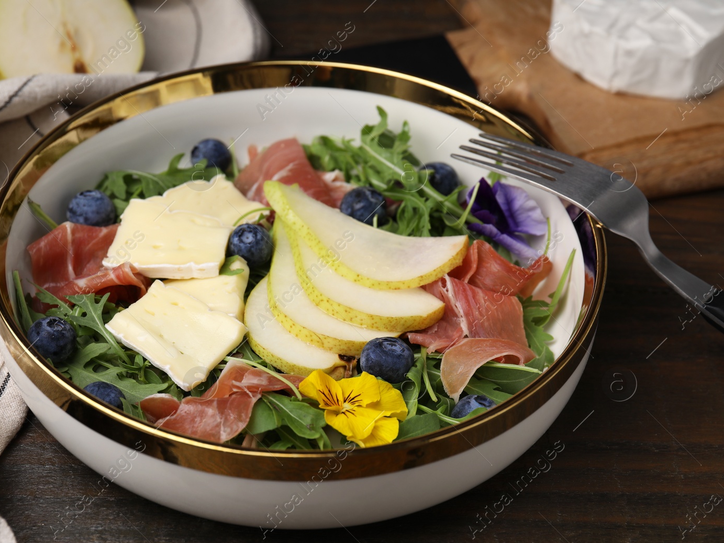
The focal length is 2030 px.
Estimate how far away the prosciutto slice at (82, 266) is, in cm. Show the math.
Edge pixels: (32, 275), (151, 282)
Real size ≈ 4.9 cm
Apparent size = √((151 − 32)² + (282 − 275)²) = 119 px
Depth = focal length × real size ÷ apparent size = 2030 × 4.9 ÷ 119 = 83.6 cm
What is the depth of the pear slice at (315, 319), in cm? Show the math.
Edge pixels: (273, 226), (391, 336)
Real size ≈ 6.4 cm
Apparent size = √((391 − 273)² + (336 − 226)²) = 161 px
Depth = focal length × real size ÷ apparent size = 2030 × 6.4 ÷ 161 = 80.7 cm
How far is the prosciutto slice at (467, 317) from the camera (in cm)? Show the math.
Edge pixels: (407, 334), (523, 327)
Real size ≈ 4.6 cm
Apparent size = √((523 − 407)² + (334 − 327)²) = 116 px
Depth = focal length × real size ÷ apparent size = 2030 × 4.6 ÷ 116 = 80.5 cm
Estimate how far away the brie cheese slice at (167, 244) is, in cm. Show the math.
Edge pixels: (117, 230), (224, 259)
Real size ≈ 4.5 cm
Apparent size = √((224 − 117)² + (259 − 230)²) = 111 px
Depth = focal length × real size ÷ apparent size = 2030 × 4.5 ÷ 111 = 82.3 cm
